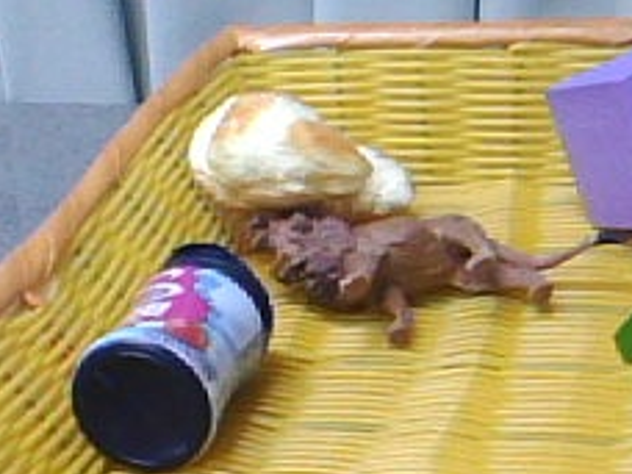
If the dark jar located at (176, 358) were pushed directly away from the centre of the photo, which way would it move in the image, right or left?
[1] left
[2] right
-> [1]
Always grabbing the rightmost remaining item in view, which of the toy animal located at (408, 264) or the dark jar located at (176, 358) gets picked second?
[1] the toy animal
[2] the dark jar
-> [2]
